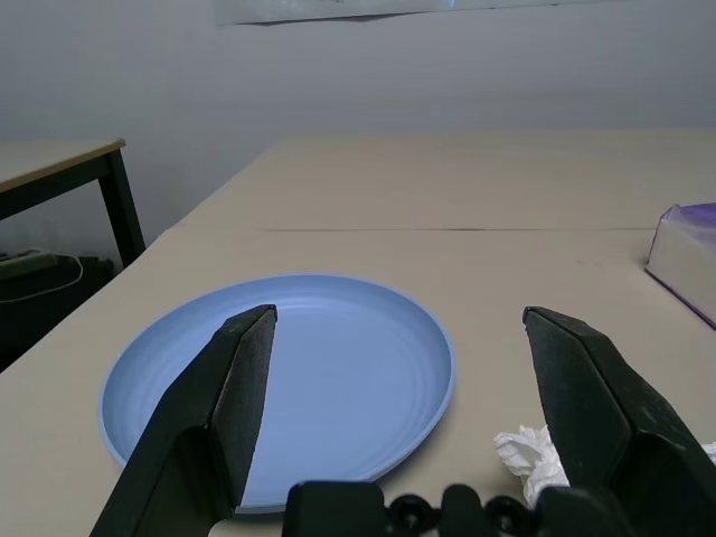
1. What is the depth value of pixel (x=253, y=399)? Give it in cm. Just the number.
10.1
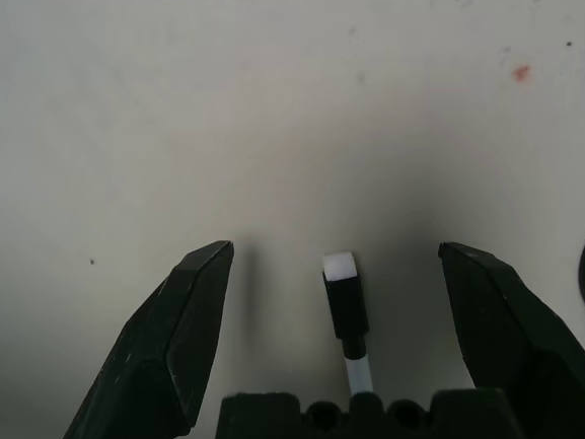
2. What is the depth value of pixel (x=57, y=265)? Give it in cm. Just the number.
14.1
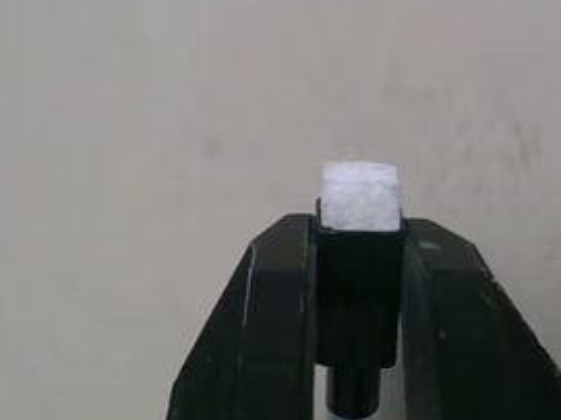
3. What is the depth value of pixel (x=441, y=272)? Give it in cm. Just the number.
10.2
